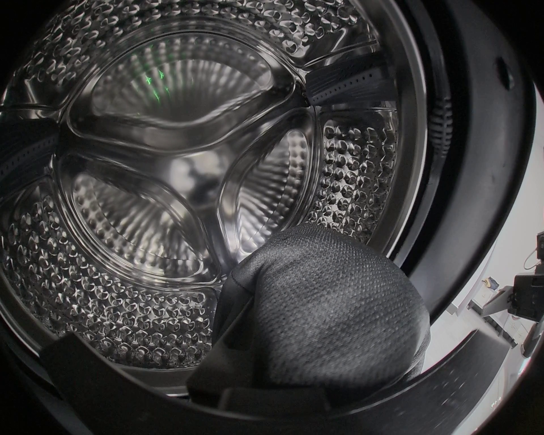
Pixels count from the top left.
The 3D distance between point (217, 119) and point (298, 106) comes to 15.3 centimeters.
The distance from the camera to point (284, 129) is 24.2 centimeters.
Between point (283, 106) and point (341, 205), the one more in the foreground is point (283, 106).
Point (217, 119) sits 17.4 centimeters from the camera.
